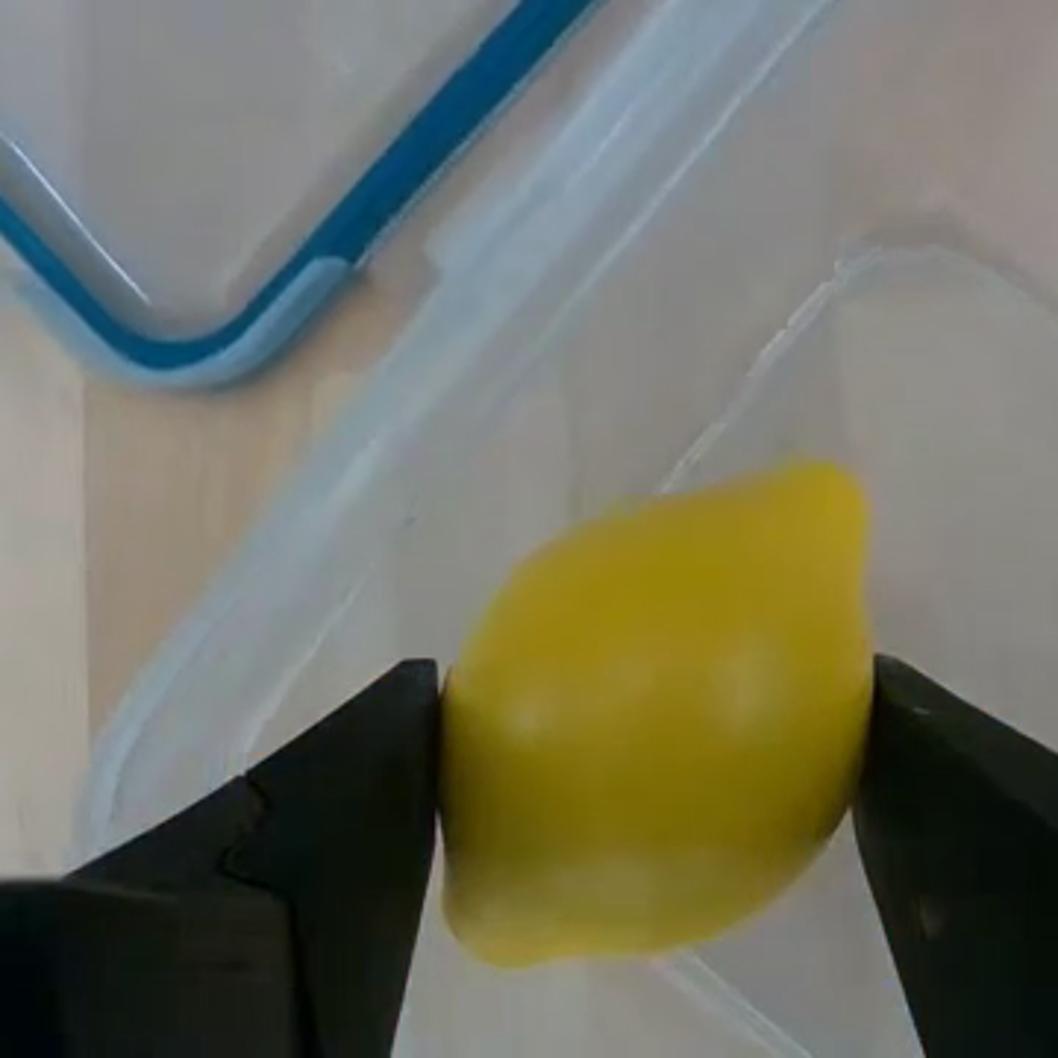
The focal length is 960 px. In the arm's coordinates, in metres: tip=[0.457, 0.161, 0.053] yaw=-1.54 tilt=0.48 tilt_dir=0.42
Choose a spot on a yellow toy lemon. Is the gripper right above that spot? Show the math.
Yellow toy lemon: at (659, 680)
Spot straight below the gripper: (649, 705)
Gap right in the picture ≈ 0.004 m
Gap up in the picture ≈ 0.005 m
Picture right, in the arm's axes = (cos(yaw), sin(yaw)) = (cos(-1.54), sin(-1.54)) = (0.031, -1.000)
Picture up, in the arm's axes = (-sin(yaw), cos(yaw)) = (1.000, 0.031)
Move = gap right · picture right + gap up · picture up = 0.004 · (0.031, -1.000) + 0.005 · (1.000, 0.031) = (0.005, -0.004) m
Goal = tip + move = (0.457, 0.161) + (0.005, -0.004) = (0.462, 0.157) m
Length of the move = √(0.005² + (-0.004)²) = 0.006 m
Lined up (within 0.02 m)? 0.006 < 0.02, so yes
